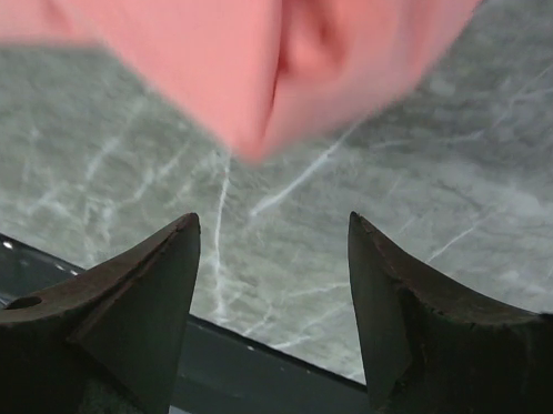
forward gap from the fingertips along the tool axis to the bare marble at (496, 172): 3.8 cm
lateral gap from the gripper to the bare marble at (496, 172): right by 9.5 cm
